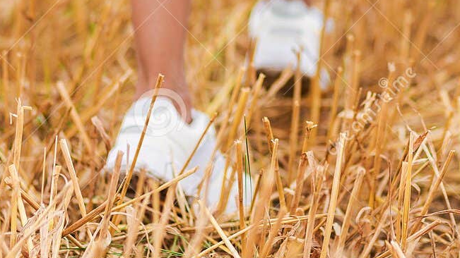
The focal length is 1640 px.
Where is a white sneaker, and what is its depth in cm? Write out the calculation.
Position in the image: (179, 151)
Edges: (124, 115), (250, 200)
Size in pixels = sqrt((250 - 124)^2 + (200 - 115)^2) = 152 px
True size ≈ 15.5 cm
Distance = focal length * true size / size in pixels = 1640 * 15.5 / 152 = 167.2 cm
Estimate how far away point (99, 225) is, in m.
1.574
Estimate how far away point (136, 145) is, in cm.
168.2
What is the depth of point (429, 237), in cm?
168.0
